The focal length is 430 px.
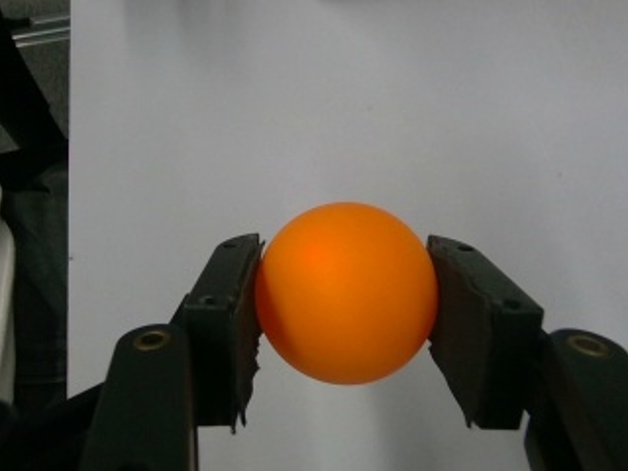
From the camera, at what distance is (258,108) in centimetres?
24.5

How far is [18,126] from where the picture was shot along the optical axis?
47.5cm

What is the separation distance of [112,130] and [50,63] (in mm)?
1086

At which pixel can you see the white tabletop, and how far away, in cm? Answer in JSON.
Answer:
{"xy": [375, 97], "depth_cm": 24.6}

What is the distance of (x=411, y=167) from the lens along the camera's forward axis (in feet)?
0.76

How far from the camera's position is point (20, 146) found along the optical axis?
1.680 ft

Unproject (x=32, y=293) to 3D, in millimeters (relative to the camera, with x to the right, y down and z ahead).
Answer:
(-221, 46, 326)

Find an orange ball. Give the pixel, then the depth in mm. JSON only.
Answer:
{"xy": [346, 291], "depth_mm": 77}

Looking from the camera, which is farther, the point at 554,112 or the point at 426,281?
the point at 554,112

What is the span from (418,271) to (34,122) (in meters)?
0.54

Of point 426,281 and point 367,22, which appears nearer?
point 426,281

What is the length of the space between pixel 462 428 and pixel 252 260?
0.479 feet

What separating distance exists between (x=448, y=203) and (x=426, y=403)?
0.324 feet

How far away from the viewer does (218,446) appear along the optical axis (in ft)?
0.61

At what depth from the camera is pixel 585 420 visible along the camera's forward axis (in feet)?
0.18

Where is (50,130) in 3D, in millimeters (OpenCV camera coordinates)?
(-319, -127, 502)

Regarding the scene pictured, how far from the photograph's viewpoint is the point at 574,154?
9.06 inches

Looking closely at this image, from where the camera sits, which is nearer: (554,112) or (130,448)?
(130,448)

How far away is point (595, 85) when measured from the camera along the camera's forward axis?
245 millimetres
